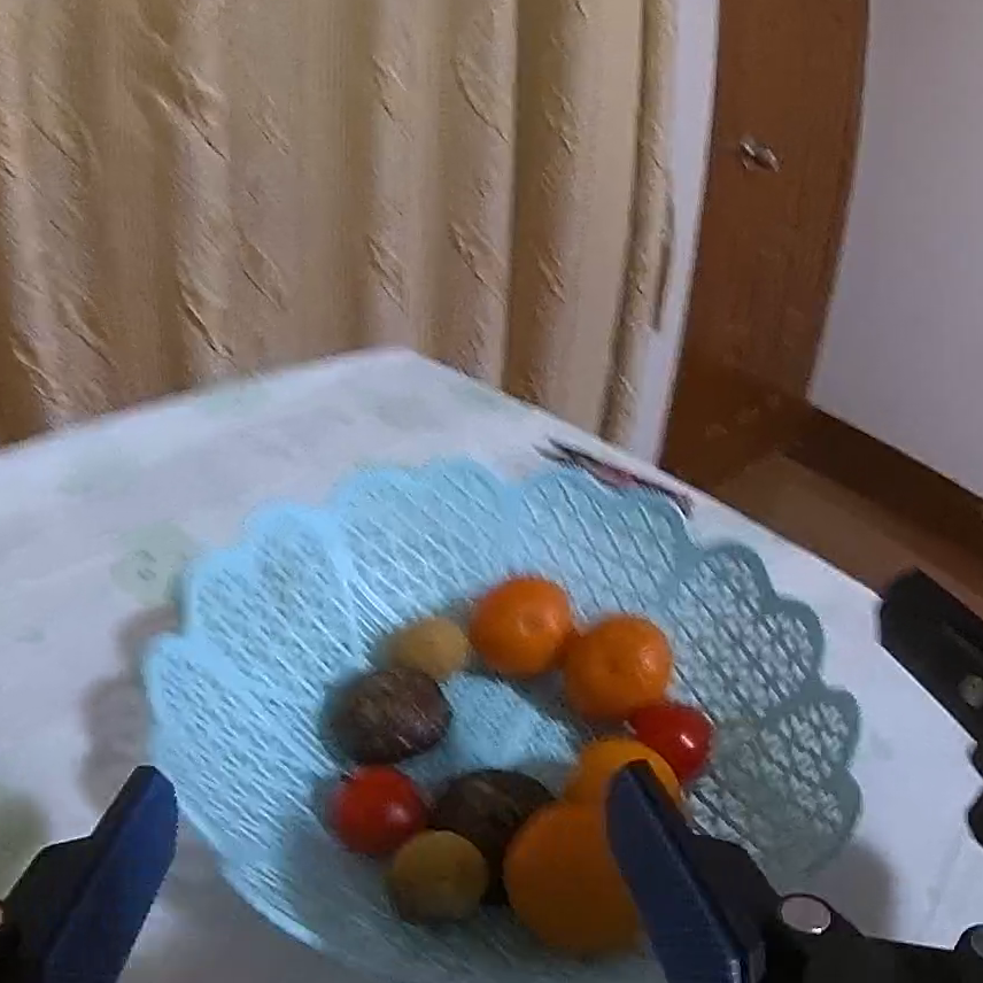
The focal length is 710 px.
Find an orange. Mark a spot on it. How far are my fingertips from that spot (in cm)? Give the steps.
Where the fingertips would meet: at (389, 771), depth ≈ 13.1 cm
Orange: at (523, 619), depth ≈ 24.6 cm
Ahead = object depth - fingertip depth = 24.6 - 13.1 = 11.5 cm
Right of the fingertips ≈ 4.7 cm
Down from the fingertips ≈ -2.4 cm
Straight-line distance = √(ahead² + right² + down²) = √(11.5² + 4.7² + (-2.4)²) = 12.7 cm
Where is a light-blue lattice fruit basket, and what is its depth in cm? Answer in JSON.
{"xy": [286, 613], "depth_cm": 25.2}
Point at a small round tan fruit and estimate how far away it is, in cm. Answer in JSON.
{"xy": [433, 879], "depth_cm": 16.9}
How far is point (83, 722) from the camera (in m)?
0.24
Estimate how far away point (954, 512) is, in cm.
175.9
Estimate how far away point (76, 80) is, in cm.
46.1
